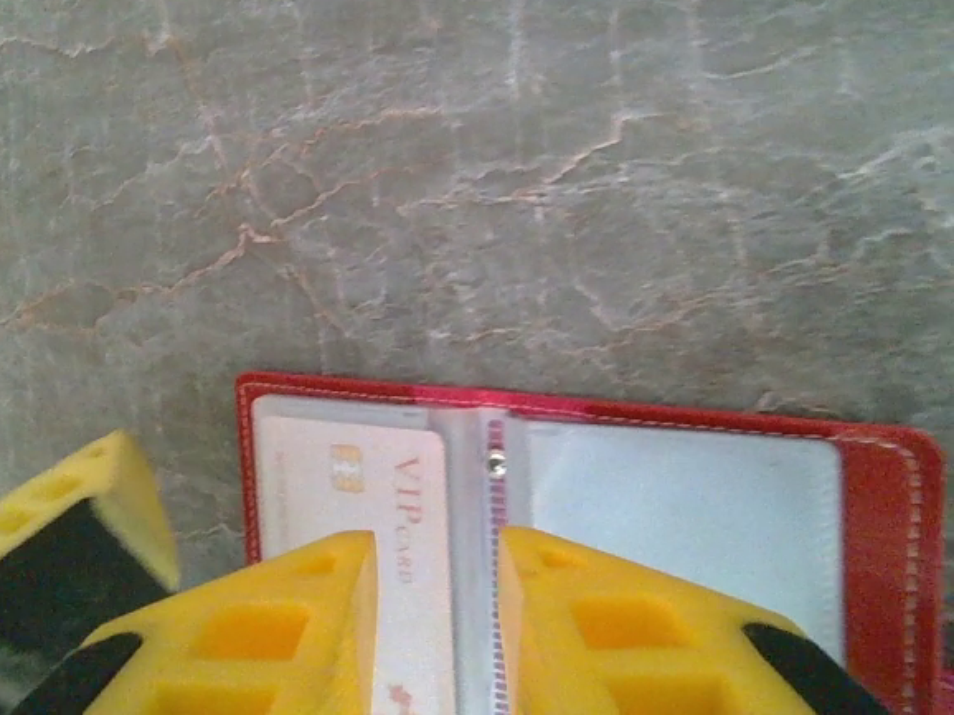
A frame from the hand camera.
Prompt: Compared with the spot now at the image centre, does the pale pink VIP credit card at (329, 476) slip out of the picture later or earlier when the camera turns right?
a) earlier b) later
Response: a) earlier

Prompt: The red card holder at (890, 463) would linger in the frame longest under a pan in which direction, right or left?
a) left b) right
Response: b) right

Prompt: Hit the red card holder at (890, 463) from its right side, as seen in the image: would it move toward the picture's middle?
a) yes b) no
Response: a) yes

